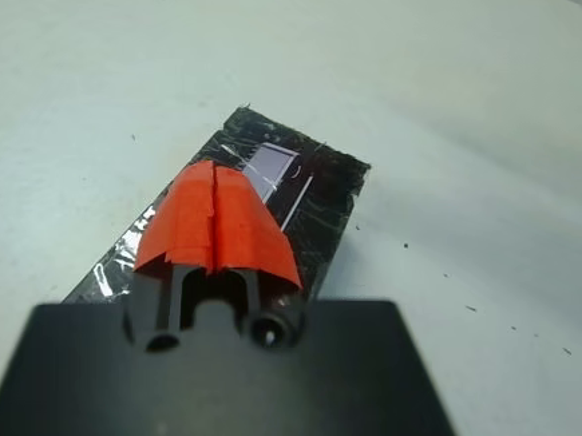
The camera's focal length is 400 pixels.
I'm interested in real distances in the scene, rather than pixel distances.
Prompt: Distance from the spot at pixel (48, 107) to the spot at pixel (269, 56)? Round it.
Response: 14 cm

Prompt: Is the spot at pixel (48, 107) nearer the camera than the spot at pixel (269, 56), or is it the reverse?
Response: the spot at pixel (48, 107)

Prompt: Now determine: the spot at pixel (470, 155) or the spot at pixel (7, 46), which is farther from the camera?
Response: the spot at pixel (470, 155)

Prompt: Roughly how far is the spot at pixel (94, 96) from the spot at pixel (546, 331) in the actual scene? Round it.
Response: 21 cm

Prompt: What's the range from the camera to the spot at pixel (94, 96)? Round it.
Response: 18 cm

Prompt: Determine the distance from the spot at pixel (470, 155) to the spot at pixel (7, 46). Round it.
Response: 25 cm

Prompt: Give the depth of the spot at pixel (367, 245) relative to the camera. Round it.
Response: 17 cm

